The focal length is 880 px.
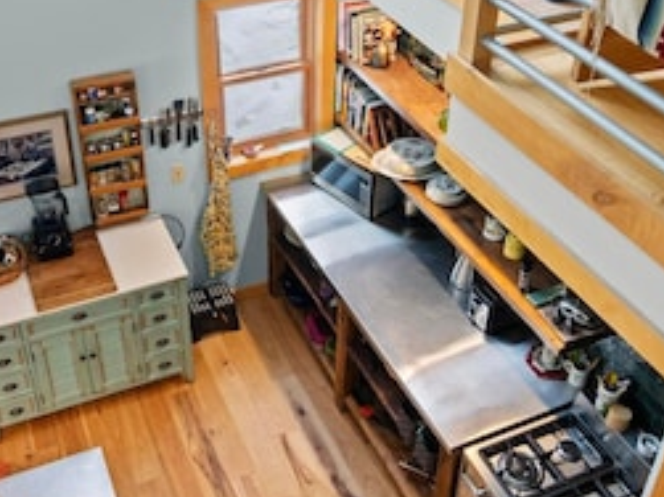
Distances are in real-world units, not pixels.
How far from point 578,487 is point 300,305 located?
2.11m

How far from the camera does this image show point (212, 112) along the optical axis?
14.7 ft

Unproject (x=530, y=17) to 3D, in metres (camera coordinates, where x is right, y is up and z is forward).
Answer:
(0.46, 0.54, 2.02)

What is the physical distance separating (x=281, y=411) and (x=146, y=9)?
216 centimetres

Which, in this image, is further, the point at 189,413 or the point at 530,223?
the point at 189,413

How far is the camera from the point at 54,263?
438 cm

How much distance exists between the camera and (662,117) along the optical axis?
78.0 inches

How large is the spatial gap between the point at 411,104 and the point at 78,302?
1.86 meters

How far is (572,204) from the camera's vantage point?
2038mm

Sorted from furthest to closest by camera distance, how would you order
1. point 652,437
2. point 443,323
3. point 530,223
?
1. point 443,323
2. point 652,437
3. point 530,223

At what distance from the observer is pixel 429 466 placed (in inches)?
156

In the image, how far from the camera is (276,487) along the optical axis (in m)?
4.32

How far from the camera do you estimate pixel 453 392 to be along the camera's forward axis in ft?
12.2

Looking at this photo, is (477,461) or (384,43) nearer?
(477,461)

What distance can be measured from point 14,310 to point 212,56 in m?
1.55

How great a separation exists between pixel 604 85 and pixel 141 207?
3.04 meters

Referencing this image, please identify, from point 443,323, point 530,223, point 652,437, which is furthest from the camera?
point 443,323

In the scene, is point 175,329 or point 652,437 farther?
point 175,329

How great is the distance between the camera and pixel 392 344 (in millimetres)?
3972

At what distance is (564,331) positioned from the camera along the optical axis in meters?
3.46

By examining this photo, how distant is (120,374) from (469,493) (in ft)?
6.44

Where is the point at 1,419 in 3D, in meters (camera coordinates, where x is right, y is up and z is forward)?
(-1.66, -0.84, 4.42)

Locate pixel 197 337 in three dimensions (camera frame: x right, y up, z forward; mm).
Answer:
(-777, -496, 5050)
